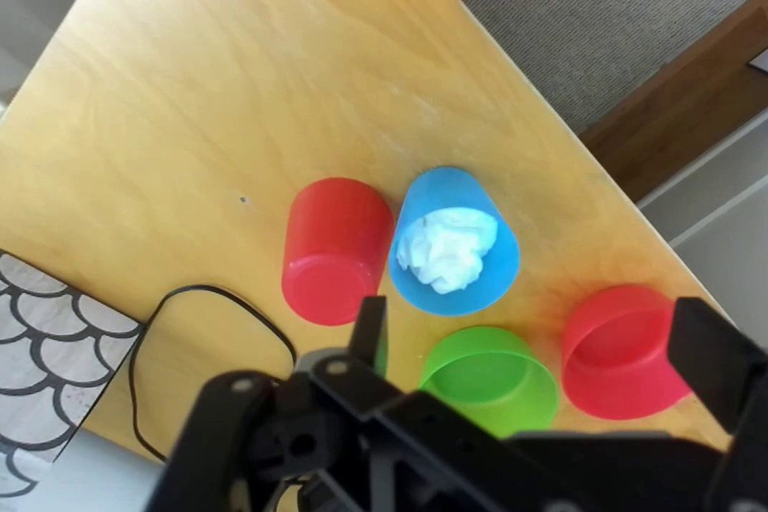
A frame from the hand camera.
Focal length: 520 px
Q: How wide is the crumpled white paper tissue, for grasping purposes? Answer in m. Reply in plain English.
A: The width across the crumpled white paper tissue works out to 0.046 meters.
